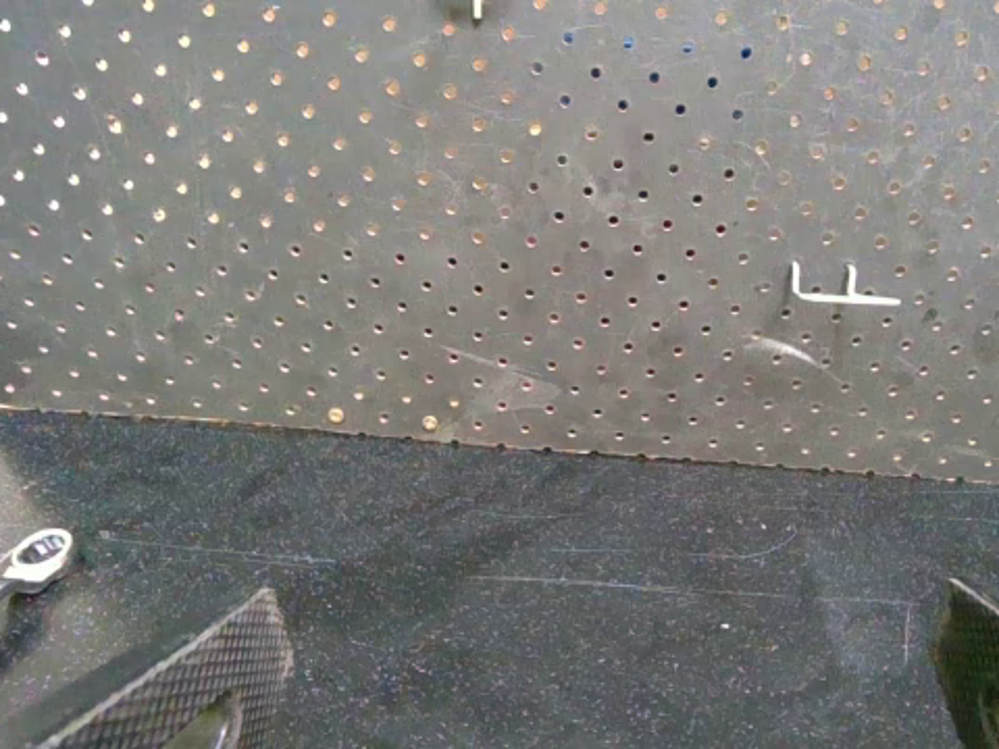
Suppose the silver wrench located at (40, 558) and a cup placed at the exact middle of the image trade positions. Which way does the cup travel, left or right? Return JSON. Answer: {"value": "left"}
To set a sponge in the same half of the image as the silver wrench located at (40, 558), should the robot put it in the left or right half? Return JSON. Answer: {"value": "left"}
